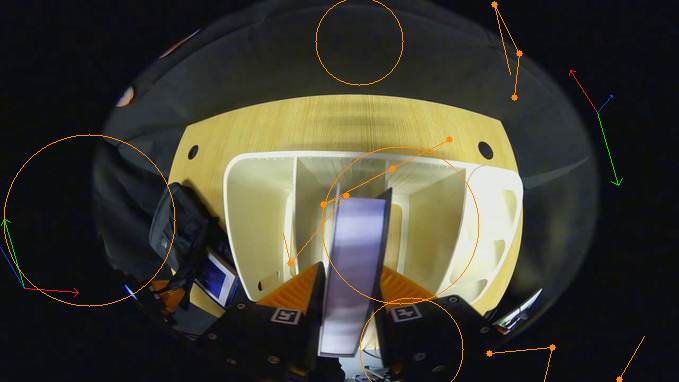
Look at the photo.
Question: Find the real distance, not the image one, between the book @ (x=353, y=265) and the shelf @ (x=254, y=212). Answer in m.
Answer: around 0.177 metres

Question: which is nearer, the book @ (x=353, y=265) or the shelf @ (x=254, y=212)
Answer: the book

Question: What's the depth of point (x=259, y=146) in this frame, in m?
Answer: around 0.358 metres

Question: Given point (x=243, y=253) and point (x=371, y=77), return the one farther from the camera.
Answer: point (x=371, y=77)

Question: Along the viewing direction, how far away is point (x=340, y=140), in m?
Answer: around 0.341 metres

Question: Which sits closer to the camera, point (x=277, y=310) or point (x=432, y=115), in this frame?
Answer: point (x=277, y=310)

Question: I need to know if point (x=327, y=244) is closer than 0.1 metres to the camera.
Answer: no

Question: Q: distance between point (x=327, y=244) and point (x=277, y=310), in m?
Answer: around 0.244 metres

